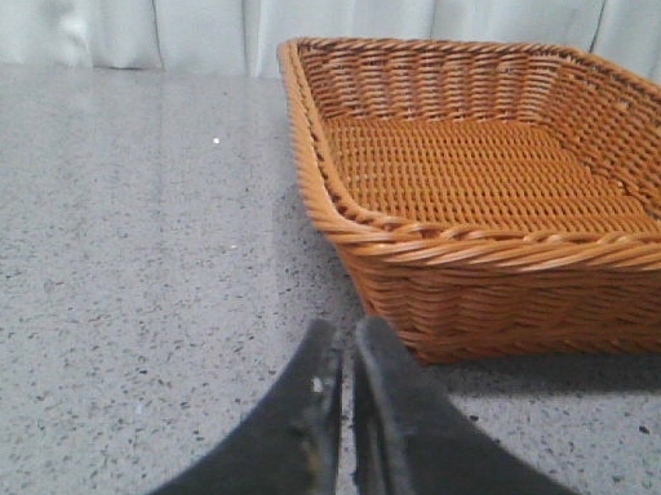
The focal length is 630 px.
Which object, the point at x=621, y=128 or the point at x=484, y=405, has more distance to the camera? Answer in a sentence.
Of the pair the point at x=621, y=128 and the point at x=484, y=405, the one farther out is the point at x=621, y=128.

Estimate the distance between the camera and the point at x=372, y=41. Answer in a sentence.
The point at x=372, y=41 lies at roughly 0.473 m from the camera.

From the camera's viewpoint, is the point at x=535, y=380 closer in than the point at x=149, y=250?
yes

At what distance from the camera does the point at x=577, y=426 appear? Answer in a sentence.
In this image, the depth of the point at x=577, y=426 is roughly 0.222 m.

